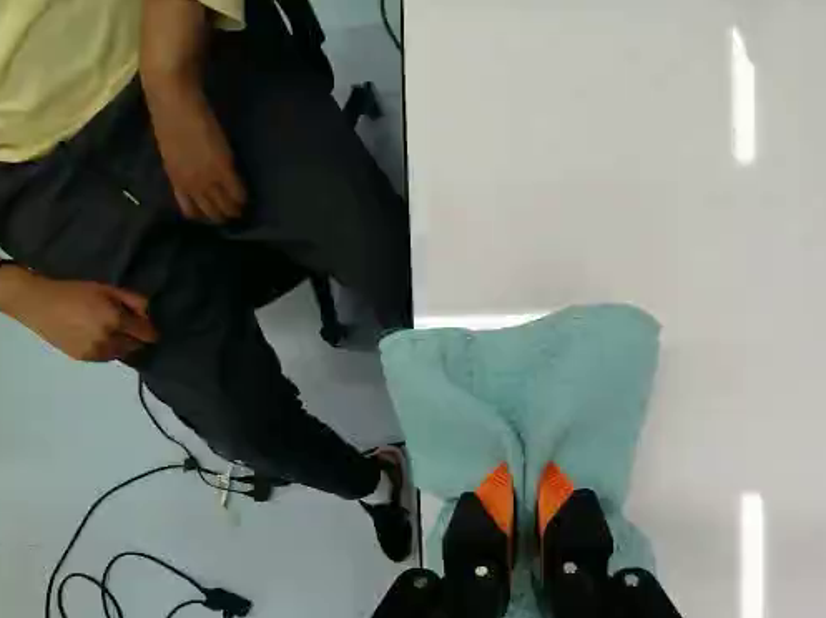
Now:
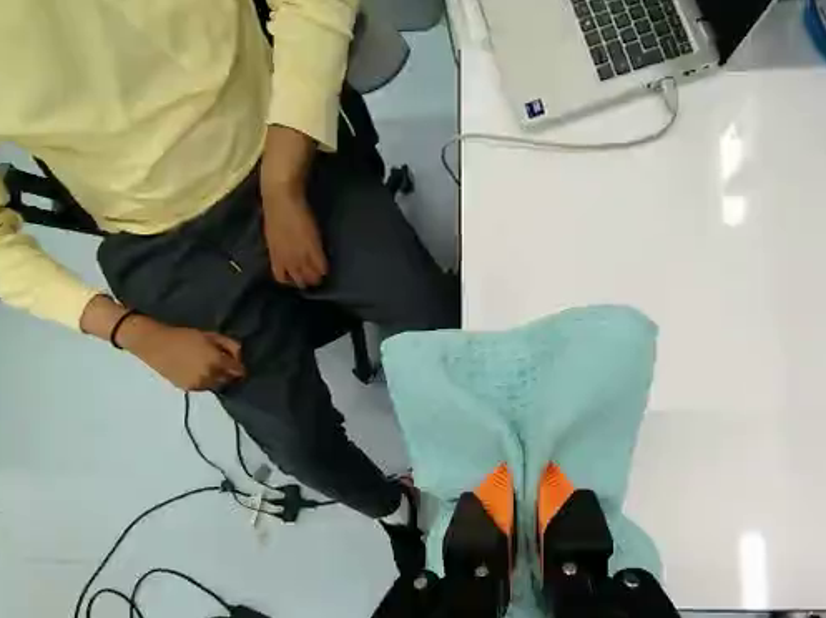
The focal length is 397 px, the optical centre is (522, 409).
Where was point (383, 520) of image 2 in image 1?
[362, 501]
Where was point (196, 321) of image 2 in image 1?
[91, 273]
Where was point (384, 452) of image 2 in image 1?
[361, 424]
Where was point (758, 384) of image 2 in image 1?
out of view
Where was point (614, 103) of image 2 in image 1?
out of view
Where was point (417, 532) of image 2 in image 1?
[402, 511]
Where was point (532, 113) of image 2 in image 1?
out of view
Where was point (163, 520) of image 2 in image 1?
[127, 501]
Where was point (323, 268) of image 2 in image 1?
[238, 193]
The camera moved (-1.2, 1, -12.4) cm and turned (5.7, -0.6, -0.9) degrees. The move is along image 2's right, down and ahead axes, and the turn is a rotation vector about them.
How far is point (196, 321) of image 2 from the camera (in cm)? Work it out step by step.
In image 1: (91, 273)
Lens distortion: too large to triangulate
Depth: about 61.1 cm
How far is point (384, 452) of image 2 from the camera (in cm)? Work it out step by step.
In image 1: (361, 424)
Lens distortion: small
Corrected for the turn = (361, 424) rotated by (-5.7, 0.6, 0.9) degrees = (364, 461)
Parallax in x = 364 - 384 = -20 px
Pixels from centre = 364 - 522 = -158 px
Depth = (focal length * move right - pixels from centre * move ahead) / parallax = (397 * (-1.2) - (-158) * (-12.4)) / (-20) = (-476.4 - 1959.2) / (-20) = -2435.6 / (-20) = 121.8 cm
